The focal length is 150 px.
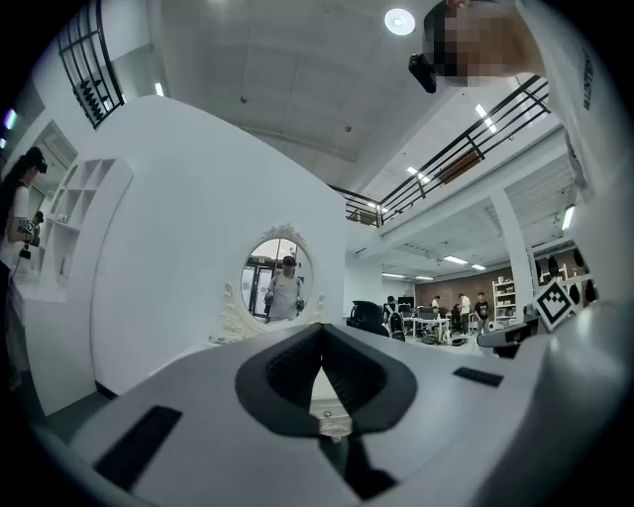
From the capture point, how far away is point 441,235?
9.115ft

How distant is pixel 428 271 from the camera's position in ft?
17.290

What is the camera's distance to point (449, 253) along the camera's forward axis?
380.8 cm

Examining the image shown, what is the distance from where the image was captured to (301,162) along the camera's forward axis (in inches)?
192.11

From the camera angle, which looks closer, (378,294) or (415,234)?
(415,234)

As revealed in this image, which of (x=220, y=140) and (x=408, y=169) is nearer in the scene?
(x=220, y=140)

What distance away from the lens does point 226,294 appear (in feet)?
2.542

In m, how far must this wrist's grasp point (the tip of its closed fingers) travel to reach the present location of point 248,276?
0.905

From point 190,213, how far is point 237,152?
0.666m

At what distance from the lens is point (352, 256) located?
442.0 centimetres

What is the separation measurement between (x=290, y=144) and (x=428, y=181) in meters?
4.176

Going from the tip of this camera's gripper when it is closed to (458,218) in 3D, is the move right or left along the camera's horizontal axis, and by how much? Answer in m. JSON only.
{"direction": "right", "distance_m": 2.323}

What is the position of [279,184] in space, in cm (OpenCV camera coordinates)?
(-31.6, -54.4, 110.6)

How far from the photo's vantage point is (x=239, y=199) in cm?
95.8

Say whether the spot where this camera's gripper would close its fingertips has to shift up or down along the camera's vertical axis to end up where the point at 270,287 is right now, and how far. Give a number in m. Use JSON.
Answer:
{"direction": "down", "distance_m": 0.169}

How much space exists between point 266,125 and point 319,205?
14.935 ft

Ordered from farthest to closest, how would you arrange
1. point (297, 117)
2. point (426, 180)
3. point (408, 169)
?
1. point (408, 169)
2. point (297, 117)
3. point (426, 180)

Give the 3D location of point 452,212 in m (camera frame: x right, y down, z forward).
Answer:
(2.069, -0.639, 1.852)

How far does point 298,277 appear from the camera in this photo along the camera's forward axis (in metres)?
0.998

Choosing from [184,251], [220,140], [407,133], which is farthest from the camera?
[407,133]

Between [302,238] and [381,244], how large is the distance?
2.839 meters

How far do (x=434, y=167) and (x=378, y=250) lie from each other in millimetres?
2280

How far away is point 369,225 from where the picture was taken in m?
3.504

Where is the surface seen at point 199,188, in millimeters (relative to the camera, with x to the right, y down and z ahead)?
(-874, -471, 869)

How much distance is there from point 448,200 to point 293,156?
187.51 inches

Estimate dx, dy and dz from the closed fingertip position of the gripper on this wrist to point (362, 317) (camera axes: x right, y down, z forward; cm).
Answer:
(29.8, 41.3, 90.6)

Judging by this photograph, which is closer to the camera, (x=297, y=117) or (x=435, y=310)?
(x=297, y=117)
